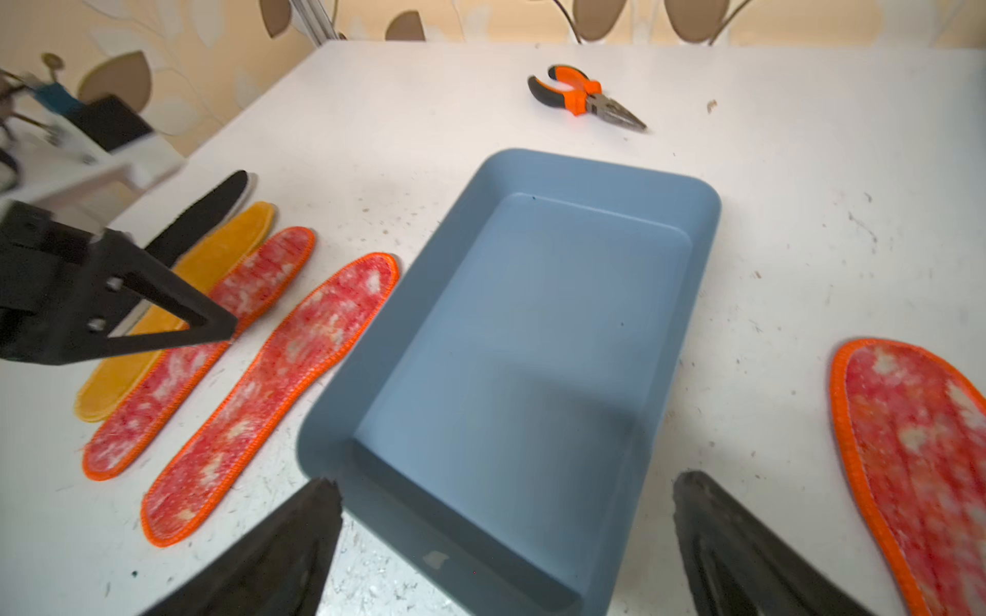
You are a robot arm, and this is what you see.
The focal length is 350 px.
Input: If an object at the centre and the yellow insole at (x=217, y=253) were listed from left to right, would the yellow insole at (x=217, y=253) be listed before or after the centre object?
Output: before
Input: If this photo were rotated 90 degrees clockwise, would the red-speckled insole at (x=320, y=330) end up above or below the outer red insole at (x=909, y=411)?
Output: above
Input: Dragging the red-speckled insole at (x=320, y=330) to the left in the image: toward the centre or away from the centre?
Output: away from the centre
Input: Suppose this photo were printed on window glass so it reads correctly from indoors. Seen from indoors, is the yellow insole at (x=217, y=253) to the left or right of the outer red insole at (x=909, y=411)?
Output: left
